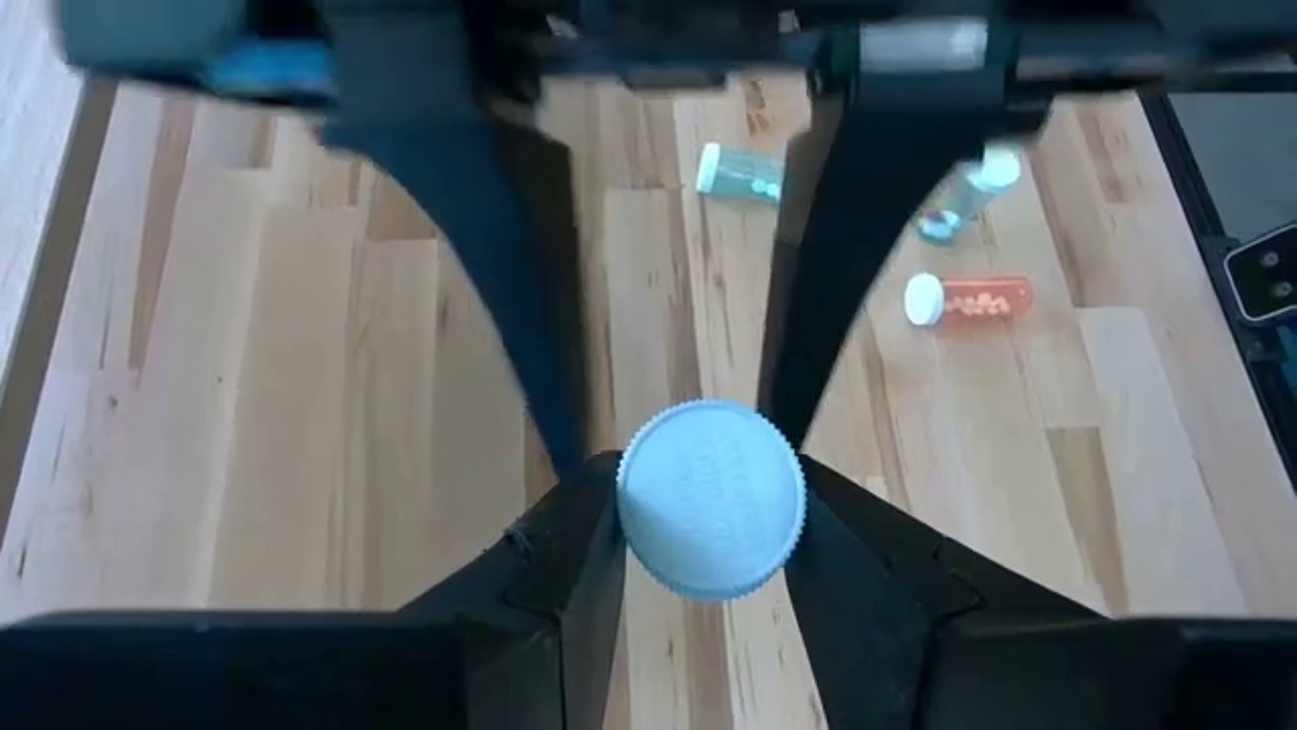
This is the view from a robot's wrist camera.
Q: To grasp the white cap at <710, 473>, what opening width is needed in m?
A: 0.025 m
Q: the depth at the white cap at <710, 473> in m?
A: 0.086 m
